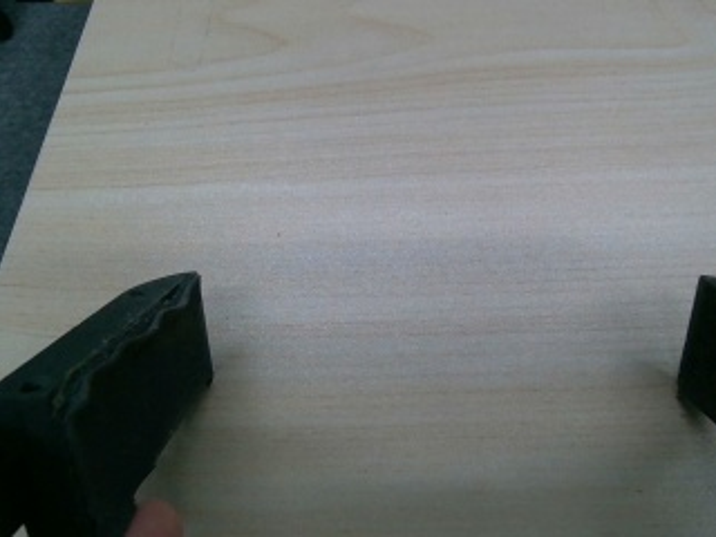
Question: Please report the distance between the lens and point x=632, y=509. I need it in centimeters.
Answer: approximately 8.0 cm

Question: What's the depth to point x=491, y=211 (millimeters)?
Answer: approximately 109 mm

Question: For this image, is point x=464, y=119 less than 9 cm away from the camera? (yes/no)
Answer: no

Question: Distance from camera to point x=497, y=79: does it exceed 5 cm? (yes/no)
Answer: yes

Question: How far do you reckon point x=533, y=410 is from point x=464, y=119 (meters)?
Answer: approximately 0.073 m

